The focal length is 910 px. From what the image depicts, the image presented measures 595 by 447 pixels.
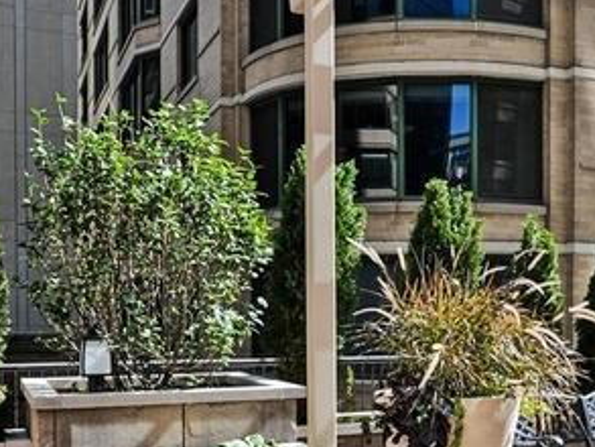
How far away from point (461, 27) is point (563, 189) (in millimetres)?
2718

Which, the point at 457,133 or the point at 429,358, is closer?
the point at 429,358

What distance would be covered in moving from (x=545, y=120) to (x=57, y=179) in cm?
877

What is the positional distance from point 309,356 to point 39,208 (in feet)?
8.09

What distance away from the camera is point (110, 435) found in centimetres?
508

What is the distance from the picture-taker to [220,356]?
5.91 metres

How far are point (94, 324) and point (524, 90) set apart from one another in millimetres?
8951

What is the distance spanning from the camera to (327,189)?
4.30 m

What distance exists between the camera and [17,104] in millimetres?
18426

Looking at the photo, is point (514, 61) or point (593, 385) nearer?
point (593, 385)

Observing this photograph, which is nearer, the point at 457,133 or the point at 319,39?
the point at 319,39

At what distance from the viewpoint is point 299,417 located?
785 cm

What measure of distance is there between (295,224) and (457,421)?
16.2 ft

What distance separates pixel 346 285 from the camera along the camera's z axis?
377 inches

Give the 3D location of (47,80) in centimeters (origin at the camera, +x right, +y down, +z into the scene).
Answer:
(-466, -268, 1847)

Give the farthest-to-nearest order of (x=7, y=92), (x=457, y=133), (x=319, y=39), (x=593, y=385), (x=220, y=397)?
(x=7, y=92)
(x=457, y=133)
(x=593, y=385)
(x=220, y=397)
(x=319, y=39)

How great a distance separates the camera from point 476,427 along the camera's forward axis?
16.5 feet

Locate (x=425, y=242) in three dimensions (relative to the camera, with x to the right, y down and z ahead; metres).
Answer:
(1.42, 0.21, 10.03)

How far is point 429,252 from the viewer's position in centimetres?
999

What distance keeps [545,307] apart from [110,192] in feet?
14.9

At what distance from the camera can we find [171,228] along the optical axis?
5.73 metres

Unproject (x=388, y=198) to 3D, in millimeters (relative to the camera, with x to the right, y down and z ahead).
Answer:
(1300, -361, 12920)

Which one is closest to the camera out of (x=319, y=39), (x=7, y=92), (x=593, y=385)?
(x=319, y=39)
